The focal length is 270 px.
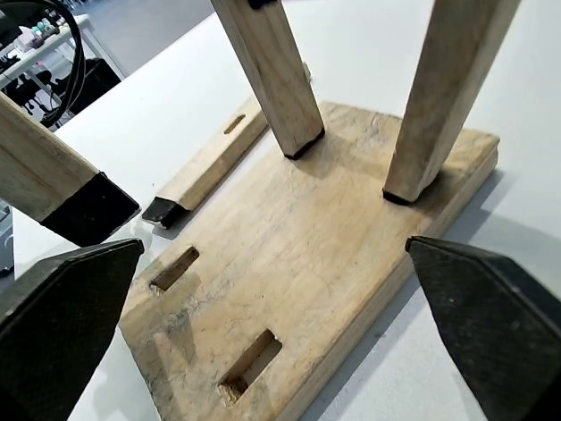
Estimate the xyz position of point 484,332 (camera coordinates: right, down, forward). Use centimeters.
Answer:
(4.7, 2.8, 6.1)

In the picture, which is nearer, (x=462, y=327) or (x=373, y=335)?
(x=462, y=327)

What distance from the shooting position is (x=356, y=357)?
0.402 feet

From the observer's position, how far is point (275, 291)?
134mm

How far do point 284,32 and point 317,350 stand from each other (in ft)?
0.55

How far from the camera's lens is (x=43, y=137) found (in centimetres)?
14.5

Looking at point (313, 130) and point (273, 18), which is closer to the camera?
point (273, 18)

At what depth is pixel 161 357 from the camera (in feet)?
0.44

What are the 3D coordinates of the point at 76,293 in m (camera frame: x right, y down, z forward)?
(-0.050, 0.020, 0.064)

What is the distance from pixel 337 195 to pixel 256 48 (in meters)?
0.09

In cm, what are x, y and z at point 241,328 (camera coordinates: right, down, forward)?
(-1.9, 5.7, 12.8)

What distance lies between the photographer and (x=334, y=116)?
222mm

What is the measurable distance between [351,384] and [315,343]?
0.03 metres

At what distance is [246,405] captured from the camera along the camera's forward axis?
10.4 centimetres

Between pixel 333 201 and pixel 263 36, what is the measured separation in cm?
10.0

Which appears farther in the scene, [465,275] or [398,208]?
[398,208]

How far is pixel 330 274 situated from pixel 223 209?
0.10 metres

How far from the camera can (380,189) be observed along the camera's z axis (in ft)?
0.50

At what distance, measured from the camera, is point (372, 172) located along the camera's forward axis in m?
0.17

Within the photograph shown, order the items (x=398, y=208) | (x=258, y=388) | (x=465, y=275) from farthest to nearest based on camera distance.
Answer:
(x=398, y=208) → (x=258, y=388) → (x=465, y=275)

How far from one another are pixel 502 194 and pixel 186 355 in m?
0.19

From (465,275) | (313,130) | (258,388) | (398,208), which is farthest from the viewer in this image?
(313,130)

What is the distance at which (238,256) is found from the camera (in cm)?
16.1
